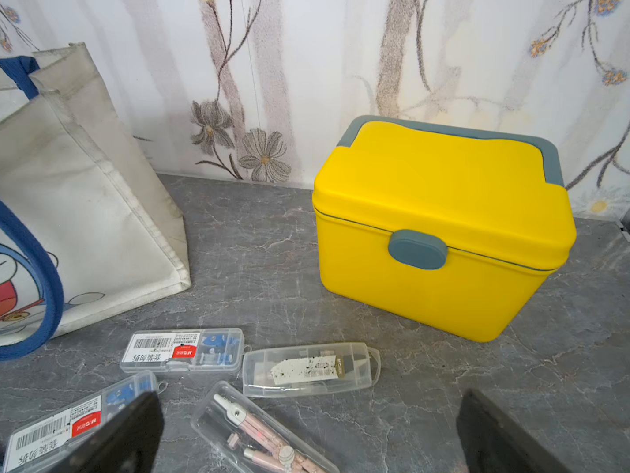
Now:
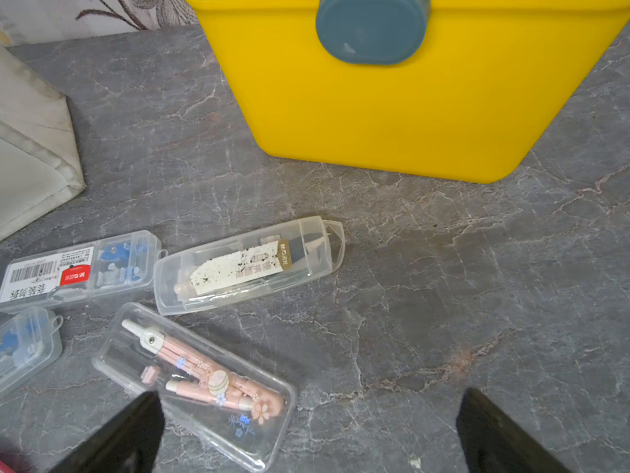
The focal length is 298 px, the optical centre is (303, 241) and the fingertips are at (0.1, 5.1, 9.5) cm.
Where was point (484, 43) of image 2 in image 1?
[475, 271]
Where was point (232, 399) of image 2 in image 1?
[295, 471]
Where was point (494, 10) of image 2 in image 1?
[479, 260]
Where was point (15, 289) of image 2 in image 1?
[137, 354]
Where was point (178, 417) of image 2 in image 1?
out of view
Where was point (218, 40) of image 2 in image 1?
[323, 230]
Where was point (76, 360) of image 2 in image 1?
[170, 420]
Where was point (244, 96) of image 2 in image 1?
[327, 258]
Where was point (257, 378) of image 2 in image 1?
[314, 457]
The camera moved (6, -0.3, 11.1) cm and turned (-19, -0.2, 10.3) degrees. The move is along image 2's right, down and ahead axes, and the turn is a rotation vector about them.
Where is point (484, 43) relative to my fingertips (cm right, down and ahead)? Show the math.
In image 1: (475, 271)
Lens distortion: small, but non-square pixels can throw off triangulation
Depth by eye ≈ 13.1 cm
Right of the camera ≈ 7.9 cm
Down from the camera ≈ -8.1 cm
From the fingertips = (right, down, depth) - fingertips = (7.9, -8.1, 13.1) - (0.1, 5.1, 9.5) = (7.8, -13.2, 3.6) cm
Between the fingers? no
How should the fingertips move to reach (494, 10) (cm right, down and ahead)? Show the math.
In image 1: (479, 260)
Lens distortion: small, but non-square pixels can throw off triangulation
Depth by eye ≈ 12.0 cm
Right of the camera ≈ 7.7 cm
Down from the camera ≈ -8.7 cm
From the fingertips = (right, down, depth) - fingertips = (7.7, -8.7, 12.0) - (0.1, 5.1, 9.5) = (7.6, -13.8, 2.5) cm
Between the fingers? no
